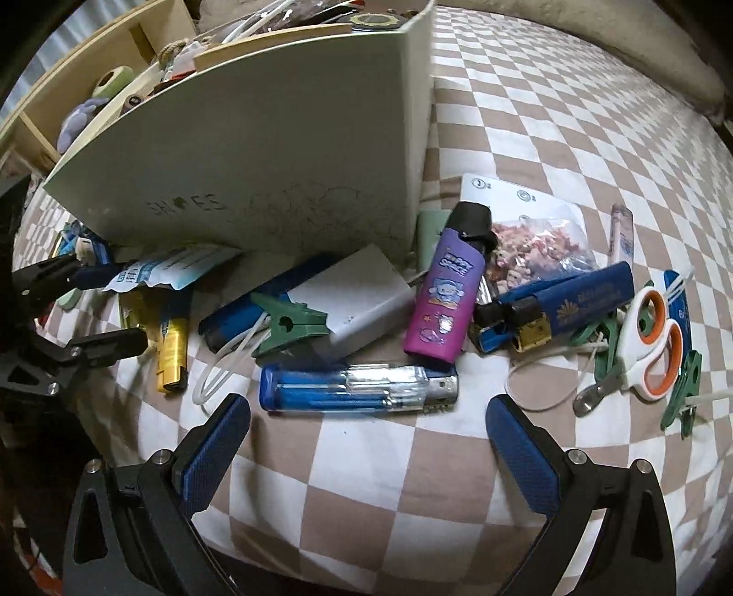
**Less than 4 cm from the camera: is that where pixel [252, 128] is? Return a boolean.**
False

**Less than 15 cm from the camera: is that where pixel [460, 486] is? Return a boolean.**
True

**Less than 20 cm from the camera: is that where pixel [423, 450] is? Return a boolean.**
True

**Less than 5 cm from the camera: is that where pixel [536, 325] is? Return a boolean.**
False

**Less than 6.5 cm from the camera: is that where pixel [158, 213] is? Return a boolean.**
False

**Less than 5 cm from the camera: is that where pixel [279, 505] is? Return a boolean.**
False

